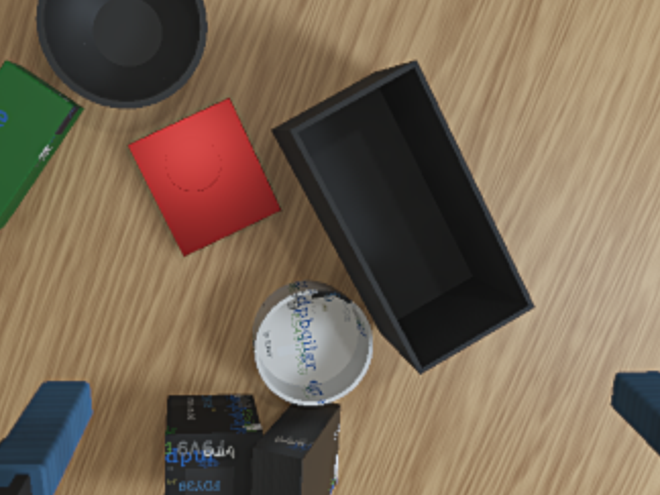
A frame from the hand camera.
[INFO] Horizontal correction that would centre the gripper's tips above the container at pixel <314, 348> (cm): 8.0
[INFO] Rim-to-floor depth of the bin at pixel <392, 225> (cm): 6.5
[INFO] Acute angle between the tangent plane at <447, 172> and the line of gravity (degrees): 0
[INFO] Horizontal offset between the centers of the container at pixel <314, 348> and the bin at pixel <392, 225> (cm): 8.6
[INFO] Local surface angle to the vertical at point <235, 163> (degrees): 90
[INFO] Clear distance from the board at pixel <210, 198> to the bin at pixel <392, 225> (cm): 1.4
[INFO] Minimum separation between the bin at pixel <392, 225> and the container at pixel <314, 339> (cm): 0.6
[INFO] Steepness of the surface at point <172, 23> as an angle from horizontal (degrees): 33
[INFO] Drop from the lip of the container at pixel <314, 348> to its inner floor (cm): 2.1
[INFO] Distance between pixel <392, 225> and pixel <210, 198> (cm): 10.8
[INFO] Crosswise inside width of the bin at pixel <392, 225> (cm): 6.3
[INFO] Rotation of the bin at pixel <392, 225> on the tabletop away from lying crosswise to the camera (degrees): 62
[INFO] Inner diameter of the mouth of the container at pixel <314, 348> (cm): 6.2
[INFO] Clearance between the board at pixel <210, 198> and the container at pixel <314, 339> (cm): 4.2
